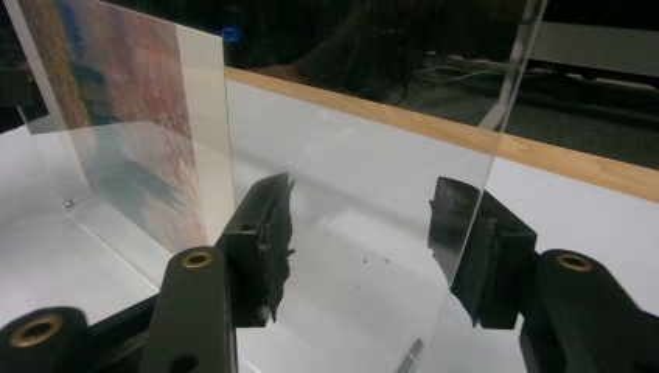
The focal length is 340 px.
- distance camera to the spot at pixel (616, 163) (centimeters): 34
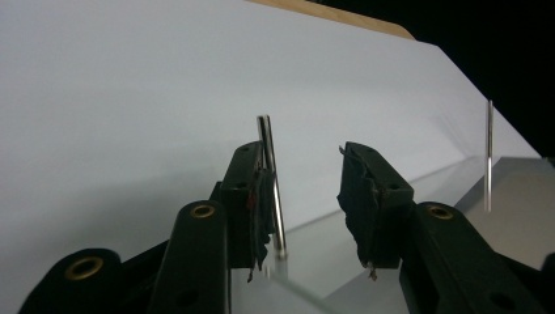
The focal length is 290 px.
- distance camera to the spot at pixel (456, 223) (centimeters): 7
